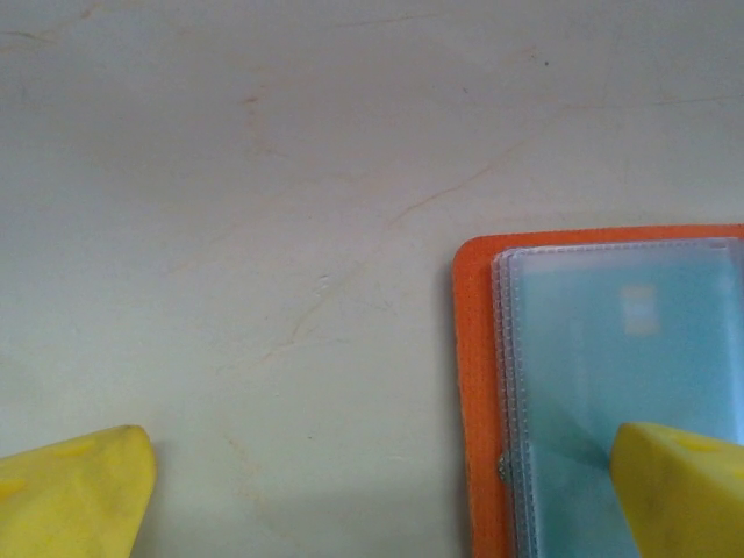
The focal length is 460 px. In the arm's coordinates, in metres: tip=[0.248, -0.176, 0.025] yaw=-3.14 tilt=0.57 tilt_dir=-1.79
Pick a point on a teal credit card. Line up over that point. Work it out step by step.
Teal credit card: pixel (626, 331)
Going straight down, the gripper lands at: (372, 435)
Error right in the picture ≈ 0.058 m
Error up in the picture ≈ 0.023 m
Picture right, in the arm's axes = (cos(yaw), sin(yaw)) = (cos(-3.14), sin(-3.14)) = (-1.000, -0.002)
Picture up, in the arm's axes = (-sin(yaw), cos(yaw)) = (0.002, -1.000)
Move = error right × picture right + error up × picture up = 0.058 × (-1.000, -0.002) + 0.023 × (0.002, -1.000) = (-0.058, -0.023) m
New position = tip + move = (0.248, -0.176) + (-0.058, -0.023) = (0.190, -0.199) m
Length of the move = √((-0.058)² + (-0.023)²) = 0.062 m
Lined up already (within 0.02 m)? 0.062 ≥ 0.02, so no
